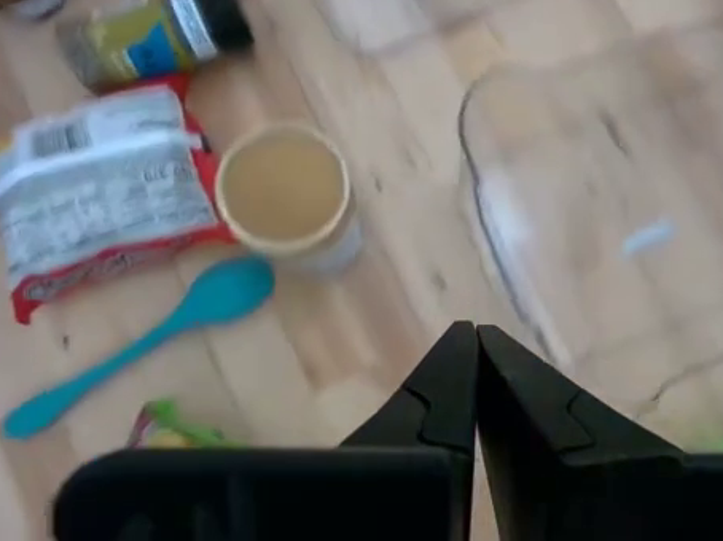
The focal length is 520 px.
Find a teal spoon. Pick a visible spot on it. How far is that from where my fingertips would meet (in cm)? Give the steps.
Where the fingertips would meet: pixel (478, 343), depth ≈ 10.9 cm
Teal spoon: pixel (142, 342), depth ≈ 31.1 cm
Forward = object depth - fingertip depth = 31.1 - 10.9 = 20.2 cm
Right of the fingertips ≈ -18.3 cm
Down from the fingertips ≈ 3.4 cm
Straight-line distance = √(forward² + right² + down²) = √(20.2² + (-18.3)² + 3.4²) = 27.5 cm
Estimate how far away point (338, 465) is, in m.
0.035
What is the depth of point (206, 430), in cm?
29.5
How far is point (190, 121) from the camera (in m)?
0.327
